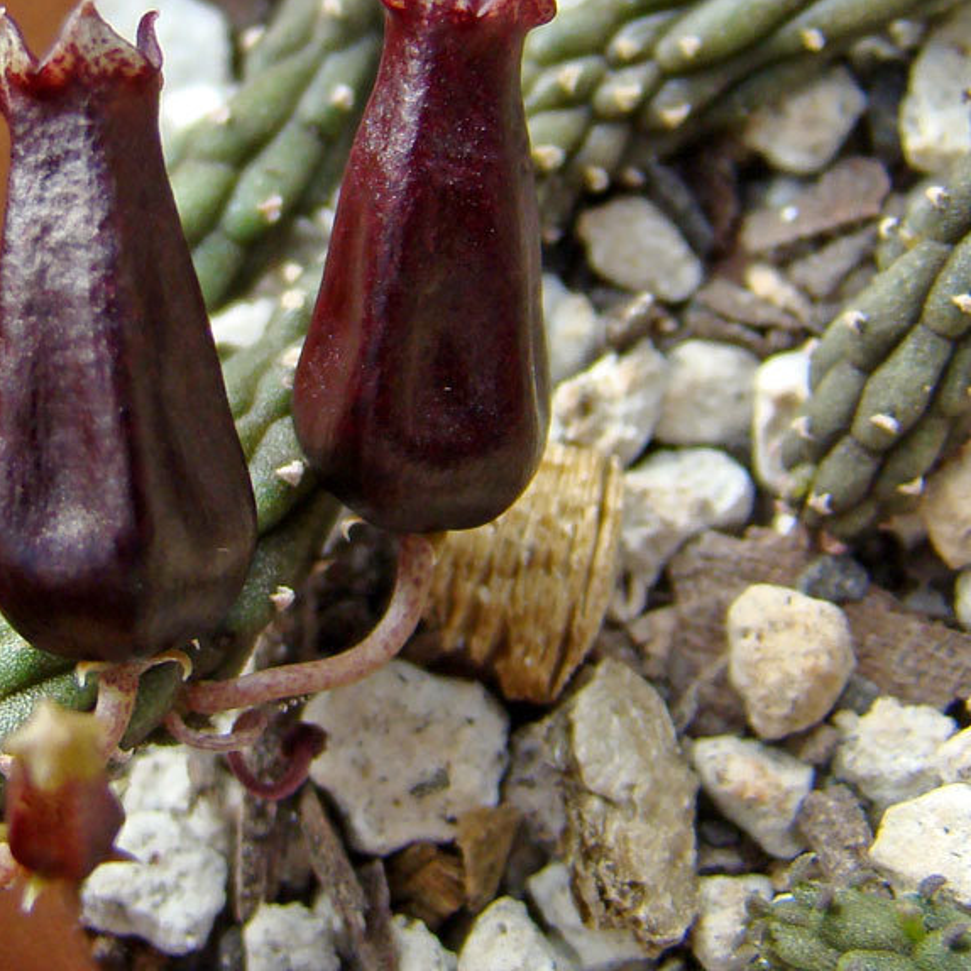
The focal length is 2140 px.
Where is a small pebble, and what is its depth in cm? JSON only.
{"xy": [626, 807], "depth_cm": 7.9}
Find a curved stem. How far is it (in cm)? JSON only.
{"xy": [342, 660], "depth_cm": 7.3}
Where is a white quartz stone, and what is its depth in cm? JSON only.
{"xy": [408, 755], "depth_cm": 8.3}
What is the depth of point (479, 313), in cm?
7.0
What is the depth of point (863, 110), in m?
0.094
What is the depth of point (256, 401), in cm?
7.9
